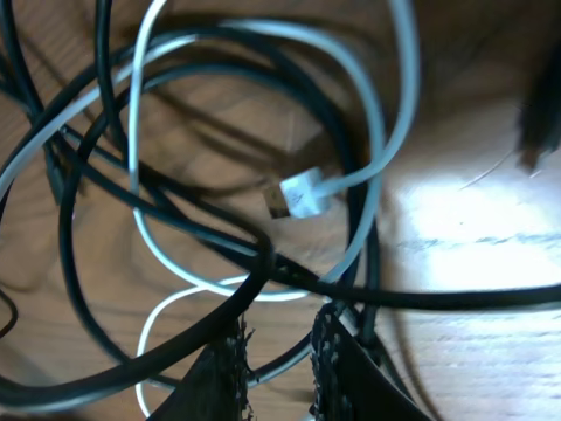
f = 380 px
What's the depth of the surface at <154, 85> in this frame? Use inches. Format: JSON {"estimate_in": 5.4}
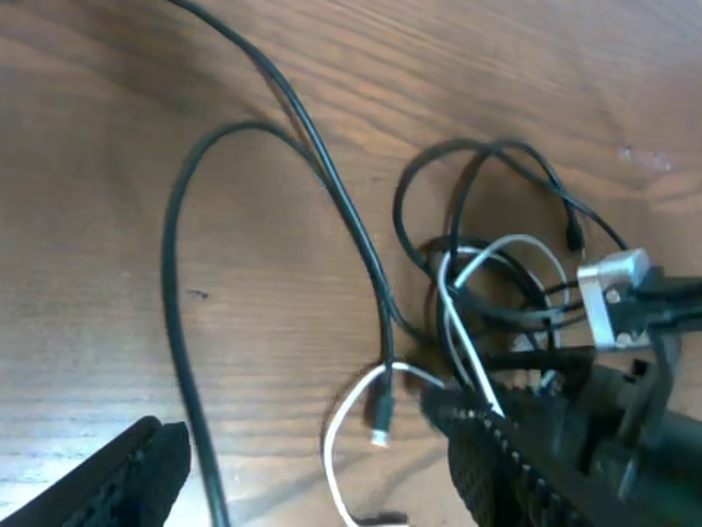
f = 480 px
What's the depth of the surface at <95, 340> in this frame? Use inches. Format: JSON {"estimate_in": 8.2}
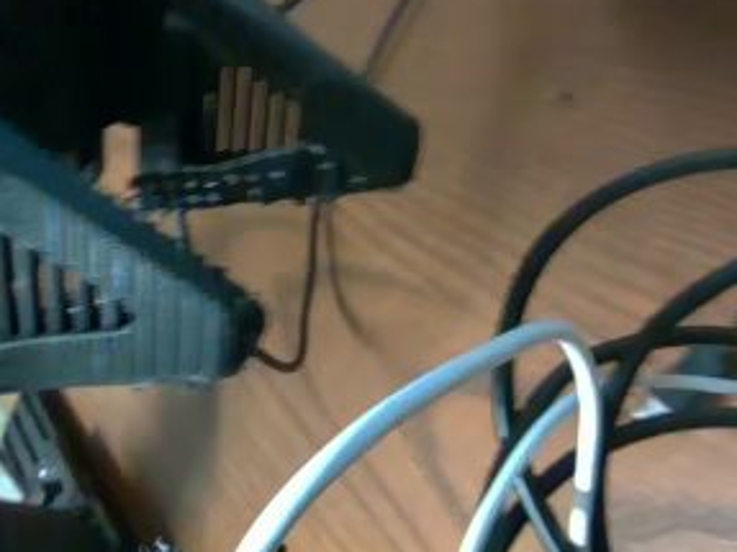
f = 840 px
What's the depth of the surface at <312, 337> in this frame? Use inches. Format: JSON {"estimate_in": 15.9}
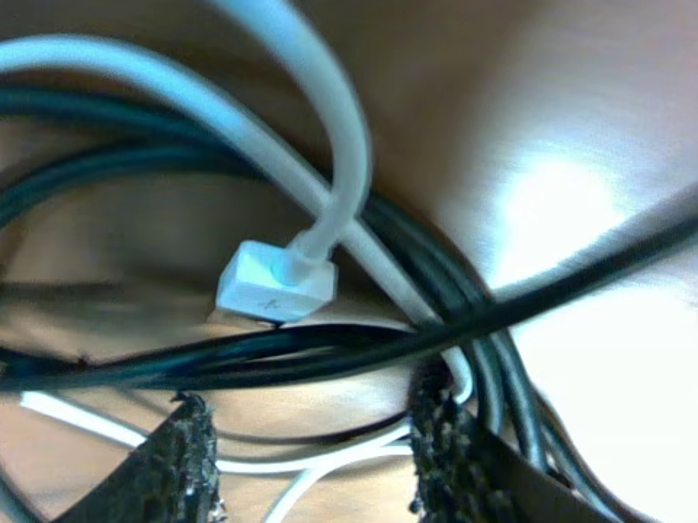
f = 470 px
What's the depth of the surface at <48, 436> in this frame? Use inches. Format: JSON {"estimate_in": 4.3}
